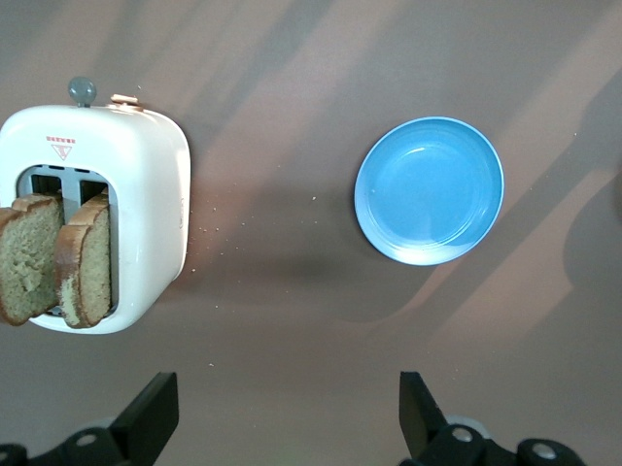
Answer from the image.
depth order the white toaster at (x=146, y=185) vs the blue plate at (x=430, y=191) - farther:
blue plate
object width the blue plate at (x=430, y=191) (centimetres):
20.1
